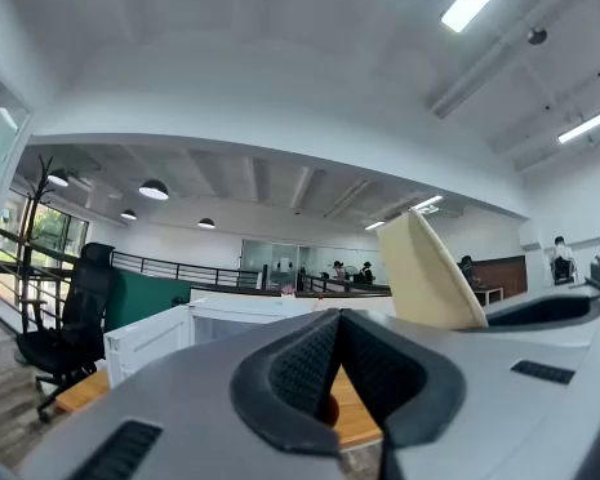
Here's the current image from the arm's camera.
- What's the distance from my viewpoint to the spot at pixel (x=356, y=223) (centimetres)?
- The depth is 579.6 centimetres.
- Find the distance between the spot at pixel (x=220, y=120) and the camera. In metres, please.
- I'd estimate 1.512 metres.
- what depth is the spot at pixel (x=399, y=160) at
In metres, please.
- 1.757 metres or so.
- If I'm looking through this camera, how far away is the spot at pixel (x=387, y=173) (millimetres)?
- 1697 millimetres, roughly.
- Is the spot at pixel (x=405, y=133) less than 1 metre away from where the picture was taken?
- No.
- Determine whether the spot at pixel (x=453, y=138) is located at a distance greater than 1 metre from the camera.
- Yes.
